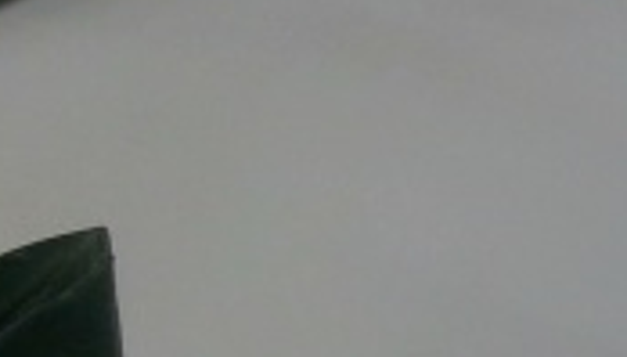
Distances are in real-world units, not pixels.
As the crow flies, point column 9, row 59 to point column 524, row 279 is 9 in.
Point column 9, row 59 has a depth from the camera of 14 in.
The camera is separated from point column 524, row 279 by 9 in.
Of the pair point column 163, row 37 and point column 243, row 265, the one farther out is point column 163, row 37.
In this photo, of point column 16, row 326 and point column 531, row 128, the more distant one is point column 531, row 128.
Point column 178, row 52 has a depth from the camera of 14 in.
